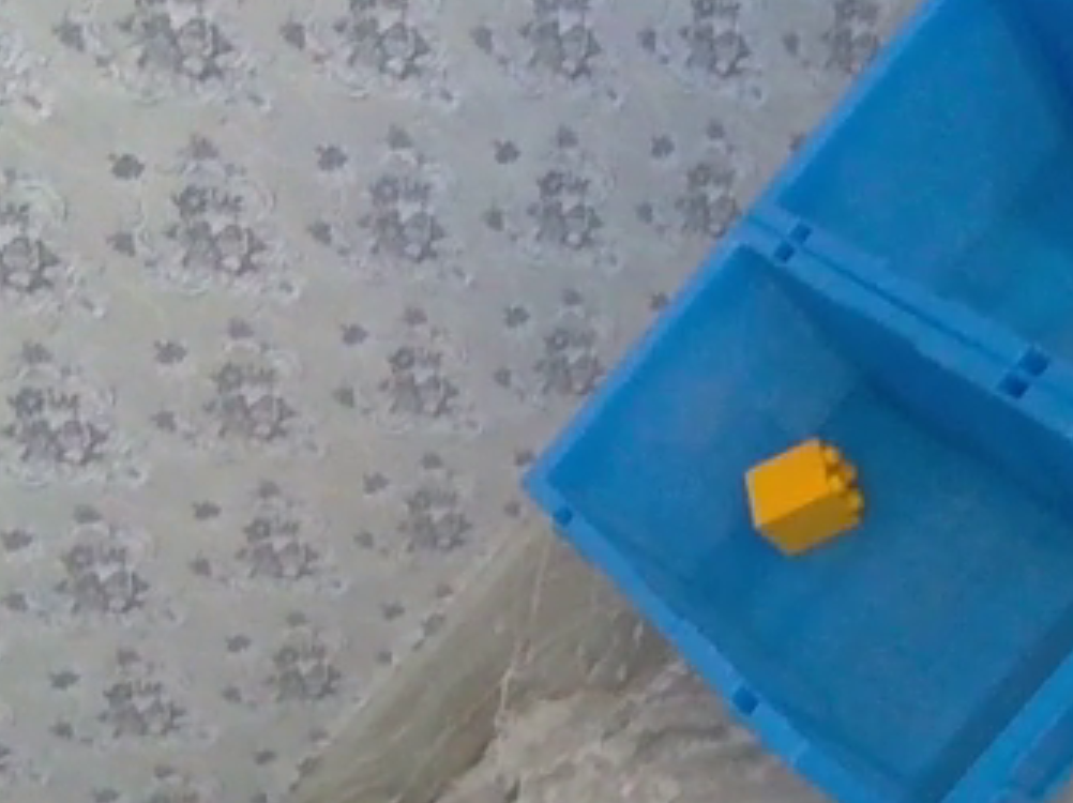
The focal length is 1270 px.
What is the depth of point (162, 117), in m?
0.526
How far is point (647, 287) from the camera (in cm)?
69.8
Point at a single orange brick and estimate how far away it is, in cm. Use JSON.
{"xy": [801, 493], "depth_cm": 56.4}
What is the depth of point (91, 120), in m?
0.512
